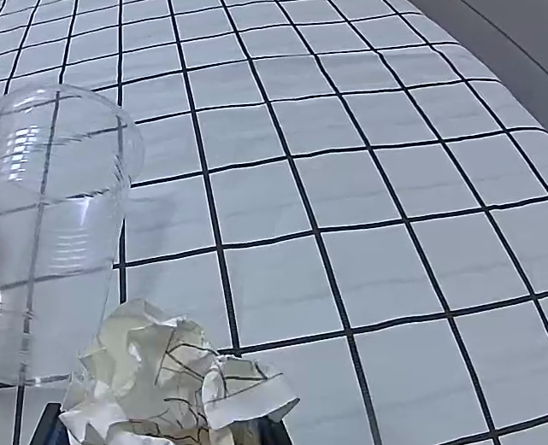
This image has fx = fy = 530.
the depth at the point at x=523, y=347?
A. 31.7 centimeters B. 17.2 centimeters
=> B
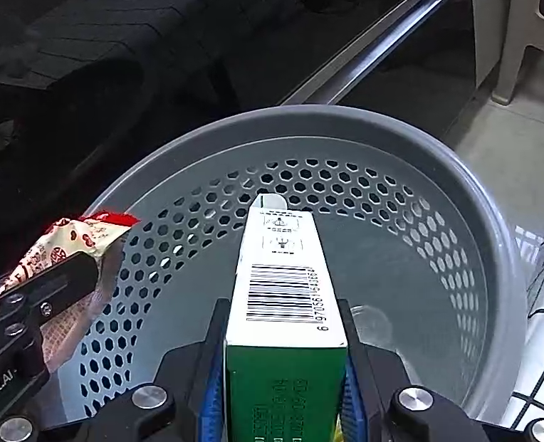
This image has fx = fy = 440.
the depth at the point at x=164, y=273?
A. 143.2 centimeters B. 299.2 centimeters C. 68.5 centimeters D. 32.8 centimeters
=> D
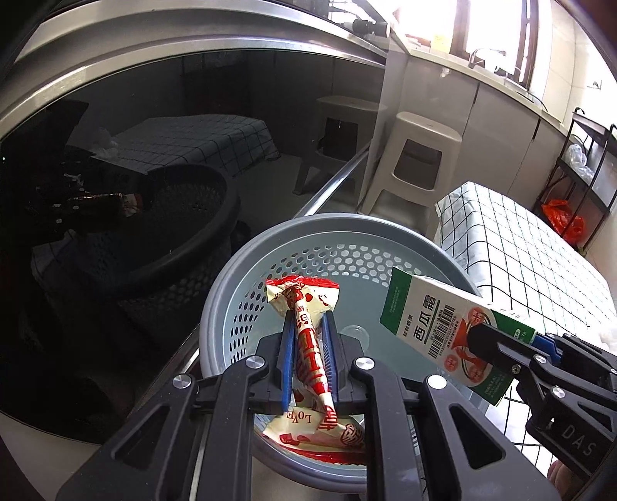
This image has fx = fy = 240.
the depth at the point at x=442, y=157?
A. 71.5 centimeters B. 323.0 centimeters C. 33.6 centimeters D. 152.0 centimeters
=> A
